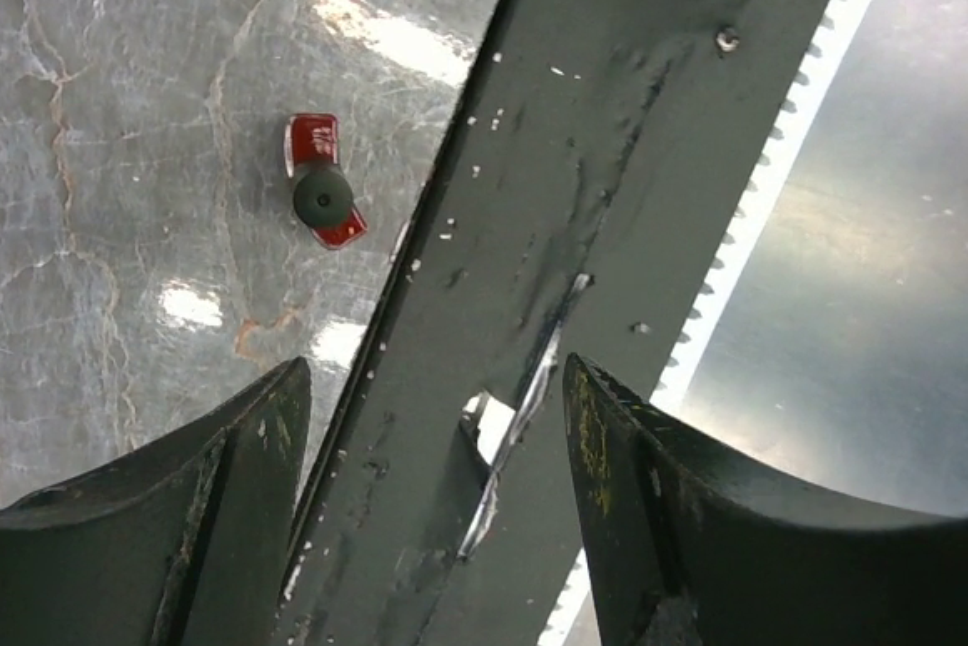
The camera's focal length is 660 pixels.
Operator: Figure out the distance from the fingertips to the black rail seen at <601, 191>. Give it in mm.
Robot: The straight-line distance between the gripper tips and the black rail seen at <601, 191> is 123 millimetres.
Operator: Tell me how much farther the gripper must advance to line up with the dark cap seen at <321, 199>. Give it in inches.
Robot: Along the tool axis, the dark cap seen at <321, 199> sits beyond the tool tip by 1.4 inches.
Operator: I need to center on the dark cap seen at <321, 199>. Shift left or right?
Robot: To center on the dark cap seen at <321, 199>, the arm must translate left.
